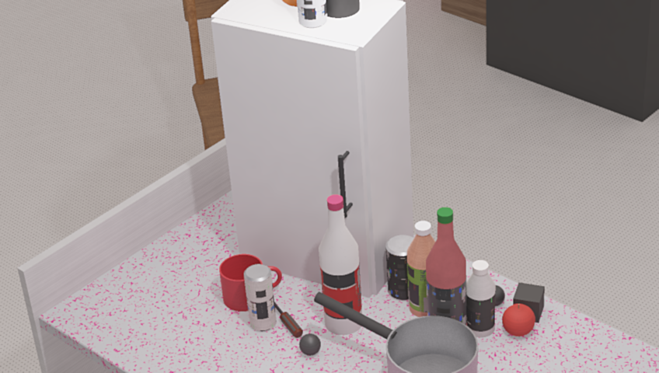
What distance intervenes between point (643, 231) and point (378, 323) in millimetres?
1880

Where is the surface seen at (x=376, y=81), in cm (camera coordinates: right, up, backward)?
(8.8, 19.5, -273.7)

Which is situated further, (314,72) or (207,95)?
(207,95)

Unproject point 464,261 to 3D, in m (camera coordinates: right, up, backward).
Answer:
(0.252, -0.140, -2.741)

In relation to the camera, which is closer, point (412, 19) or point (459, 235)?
point (459, 235)

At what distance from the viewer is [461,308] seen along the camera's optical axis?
109.60 inches

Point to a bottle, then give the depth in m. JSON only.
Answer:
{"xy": [480, 301], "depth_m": 2.801}

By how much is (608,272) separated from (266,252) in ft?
5.107

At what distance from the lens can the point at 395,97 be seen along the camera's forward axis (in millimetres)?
2838

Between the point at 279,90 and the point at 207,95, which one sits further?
the point at 207,95

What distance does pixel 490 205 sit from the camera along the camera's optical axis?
4580mm

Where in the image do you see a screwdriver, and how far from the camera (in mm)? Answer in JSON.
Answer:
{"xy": [290, 322], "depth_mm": 2893}

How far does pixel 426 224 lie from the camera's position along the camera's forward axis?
2825 millimetres

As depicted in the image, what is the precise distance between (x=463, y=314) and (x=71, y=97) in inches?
110.31

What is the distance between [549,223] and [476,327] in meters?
1.697

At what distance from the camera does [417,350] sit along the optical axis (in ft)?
9.208

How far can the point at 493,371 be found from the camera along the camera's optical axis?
2.773 meters

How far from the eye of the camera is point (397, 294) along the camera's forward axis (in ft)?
9.674

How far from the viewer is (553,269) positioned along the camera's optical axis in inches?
169.35
